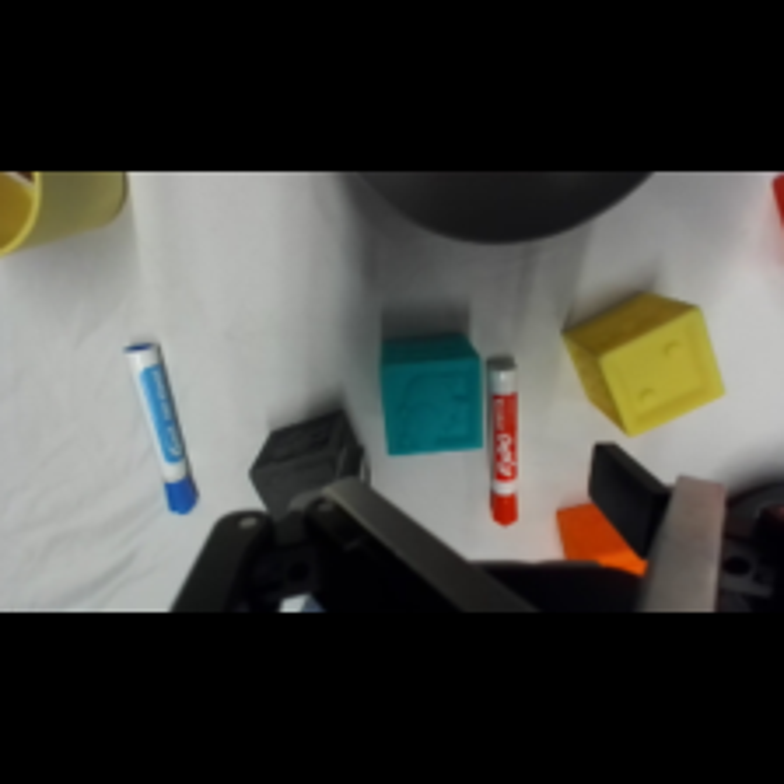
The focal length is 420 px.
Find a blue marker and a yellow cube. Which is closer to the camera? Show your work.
Blue marker: pixel (159, 425), depth ≈ 28.2 cm
Yellow cube: pixel (645, 362), depth ≈ 23.3 cm
Compare the depths: 23.3 < 28.2
Closer to the camera: yellow cube
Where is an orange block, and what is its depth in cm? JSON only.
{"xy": [596, 533], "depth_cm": 30.3}
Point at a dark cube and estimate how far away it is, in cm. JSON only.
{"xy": [309, 460], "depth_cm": 24.9}
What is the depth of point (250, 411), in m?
0.29
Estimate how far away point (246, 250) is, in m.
0.26
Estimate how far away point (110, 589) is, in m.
0.35
